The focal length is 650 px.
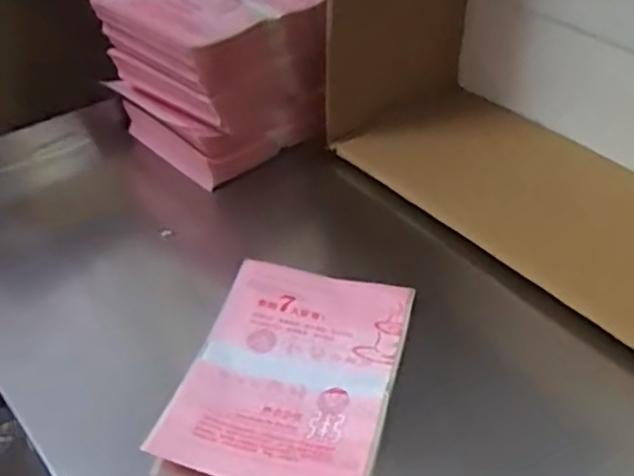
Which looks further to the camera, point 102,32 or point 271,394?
point 102,32

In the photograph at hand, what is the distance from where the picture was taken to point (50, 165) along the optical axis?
1.854 ft

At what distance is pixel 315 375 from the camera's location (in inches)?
16.24

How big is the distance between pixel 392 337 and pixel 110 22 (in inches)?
12.87

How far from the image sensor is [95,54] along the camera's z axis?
0.554 metres

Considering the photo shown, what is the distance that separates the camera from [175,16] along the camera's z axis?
493mm

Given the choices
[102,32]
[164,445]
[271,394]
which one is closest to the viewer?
[164,445]

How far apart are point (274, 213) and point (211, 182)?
2.27 inches

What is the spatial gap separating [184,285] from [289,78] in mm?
231

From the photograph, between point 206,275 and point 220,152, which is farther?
point 206,275

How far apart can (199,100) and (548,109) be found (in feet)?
1.415

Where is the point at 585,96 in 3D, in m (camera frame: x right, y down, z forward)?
(0.302, -0.159, 0.718)

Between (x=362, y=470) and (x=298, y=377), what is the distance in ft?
0.265

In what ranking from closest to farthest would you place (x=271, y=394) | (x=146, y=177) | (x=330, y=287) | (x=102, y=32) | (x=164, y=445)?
(x=164, y=445) < (x=271, y=394) < (x=330, y=287) < (x=102, y=32) < (x=146, y=177)

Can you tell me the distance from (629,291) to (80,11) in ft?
1.798

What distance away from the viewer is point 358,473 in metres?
0.348

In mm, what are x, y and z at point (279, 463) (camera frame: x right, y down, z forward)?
(-21, 125, 363)

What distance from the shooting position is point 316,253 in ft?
1.819

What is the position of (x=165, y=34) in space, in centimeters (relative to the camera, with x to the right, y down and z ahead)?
(-10.4, -14.0, 46.0)

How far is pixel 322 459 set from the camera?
0.363 metres

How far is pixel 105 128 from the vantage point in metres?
0.585

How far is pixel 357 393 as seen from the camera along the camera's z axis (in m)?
0.397

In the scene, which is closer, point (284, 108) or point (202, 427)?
point (202, 427)
